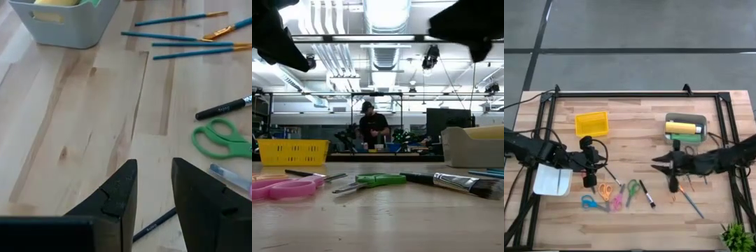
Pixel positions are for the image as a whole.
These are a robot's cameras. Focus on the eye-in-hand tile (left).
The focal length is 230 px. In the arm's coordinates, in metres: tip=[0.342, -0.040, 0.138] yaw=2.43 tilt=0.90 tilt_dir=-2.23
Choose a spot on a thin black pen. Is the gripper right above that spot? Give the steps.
Thin black pen: at (153, 224)
Spot straight below the gripper: (153, 221)
Error right in the picture ~ 0.000 m
Error up in the picture ~ -0.003 m
Picture right, in the arm's axes = (cos(yaw), sin(yaw)) = (cos(2.43), sin(2.43)) = (-0.757, 0.653)
Picture up, in the arm's axes = (-sin(yaw), cos(yaw)) = (-0.653, -0.757)
Move = error right * picture right + error up * picture up = 0.000 * (-0.757, 0.653) + (-0.003) * (-0.653, -0.757) = (0.002, 0.002) m
Target = tip + move = (0.342, -0.040) + (0.002, 0.002) = (0.344, -0.038) m
Length of the move = sqrt(0.002**2 + 0.002**2) = 0.003 m
Lined up (within 0.02 m)? 0.003 < 0.02, so yes
